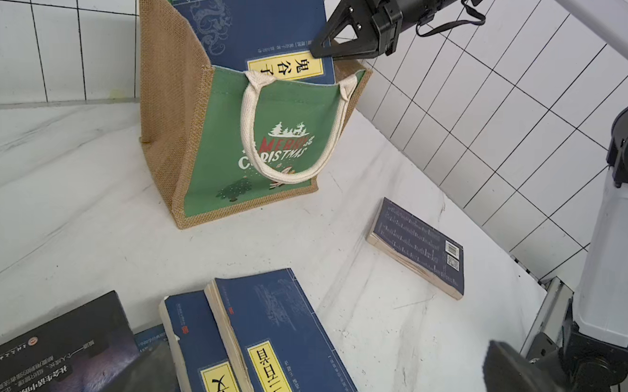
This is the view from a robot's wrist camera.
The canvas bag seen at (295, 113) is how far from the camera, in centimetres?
Maybe 39.3 centimetres.

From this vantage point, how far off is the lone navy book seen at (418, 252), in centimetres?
The camera is 56.4 centimetres from the lone navy book seen at (418, 252).

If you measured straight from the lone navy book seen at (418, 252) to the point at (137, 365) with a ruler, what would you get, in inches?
Just about 21.0 inches.

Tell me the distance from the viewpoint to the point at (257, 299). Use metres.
I'd say 0.386 metres.

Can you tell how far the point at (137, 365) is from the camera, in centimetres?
8.4 centimetres.

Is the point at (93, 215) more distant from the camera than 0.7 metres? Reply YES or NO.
NO

